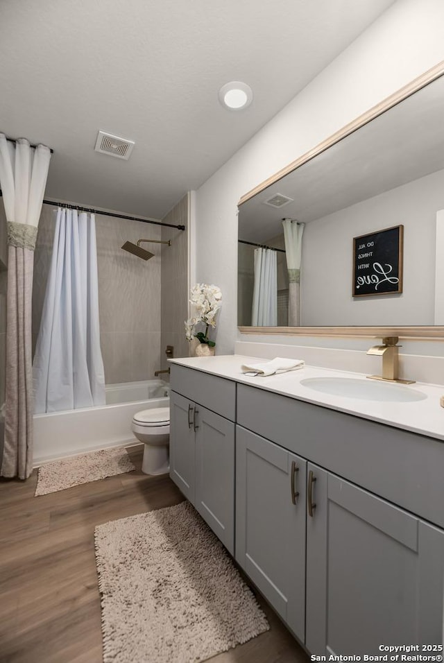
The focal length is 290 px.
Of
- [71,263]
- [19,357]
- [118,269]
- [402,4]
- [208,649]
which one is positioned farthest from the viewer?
[118,269]

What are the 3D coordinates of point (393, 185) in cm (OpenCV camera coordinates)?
(68, -58, 115)

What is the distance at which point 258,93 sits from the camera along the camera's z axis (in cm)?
158

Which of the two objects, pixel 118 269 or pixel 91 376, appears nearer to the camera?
pixel 91 376

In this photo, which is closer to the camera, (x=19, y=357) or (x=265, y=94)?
(x=265, y=94)

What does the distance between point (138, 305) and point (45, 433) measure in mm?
1657

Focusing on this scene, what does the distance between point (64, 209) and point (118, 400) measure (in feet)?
6.40

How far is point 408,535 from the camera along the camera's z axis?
597mm

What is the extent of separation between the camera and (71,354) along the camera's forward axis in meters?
2.49

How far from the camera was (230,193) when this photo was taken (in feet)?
7.11

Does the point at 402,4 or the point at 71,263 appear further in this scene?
the point at 71,263

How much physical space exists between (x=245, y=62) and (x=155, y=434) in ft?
7.19

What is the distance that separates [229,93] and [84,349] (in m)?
2.17

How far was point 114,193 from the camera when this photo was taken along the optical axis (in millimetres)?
2781

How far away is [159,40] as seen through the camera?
1.32 meters

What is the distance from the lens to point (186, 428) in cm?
159

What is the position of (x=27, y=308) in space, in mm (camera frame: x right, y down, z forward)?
(-1374, -159, 2029)

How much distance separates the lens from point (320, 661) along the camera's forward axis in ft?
2.60

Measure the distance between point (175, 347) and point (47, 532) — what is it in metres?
1.84

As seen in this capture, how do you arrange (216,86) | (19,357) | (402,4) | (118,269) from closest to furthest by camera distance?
(402,4) < (216,86) < (19,357) < (118,269)

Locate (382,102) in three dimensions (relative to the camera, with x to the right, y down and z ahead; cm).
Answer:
(65, -92, 116)

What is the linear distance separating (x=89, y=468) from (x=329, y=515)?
1924mm

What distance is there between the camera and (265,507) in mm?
989
